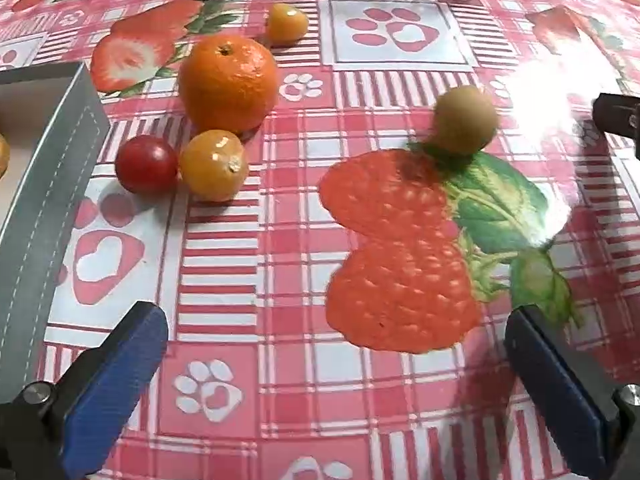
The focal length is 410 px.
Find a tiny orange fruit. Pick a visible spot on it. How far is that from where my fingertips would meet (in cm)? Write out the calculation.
Where the fingertips would meet: pixel (334, 295), depth ≈ 13.1 cm
Tiny orange fruit: pixel (215, 167), depth ≈ 12.7 cm
Ahead = object depth - fingertip depth = 12.7 - 13.1 = -0.4 cm
Right of the fingertips ≈ -3.8 cm
Down from the fingertips ≈ -4.1 cm
Total distance = √(ahead² + right² + down²) = √((-0.4)² + (-3.8)² + (-4.1)²) = 5.6 cm
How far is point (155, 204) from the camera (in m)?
0.14
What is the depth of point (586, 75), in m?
0.19
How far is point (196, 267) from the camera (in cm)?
12.5
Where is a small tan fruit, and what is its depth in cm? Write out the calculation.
Position in the image: (463, 121)
Edge pixels: (433, 116), (498, 124)
Apparent size = √((498 - 433)² + (124 - 116)²) = 65 px
Real size ≈ 2.4 cm
Distance from the camera = focal length × real size / apparent size = 410 × 2.4 / 65 = 15.1 cm
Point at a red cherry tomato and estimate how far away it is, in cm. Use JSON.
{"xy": [148, 163], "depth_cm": 13.1}
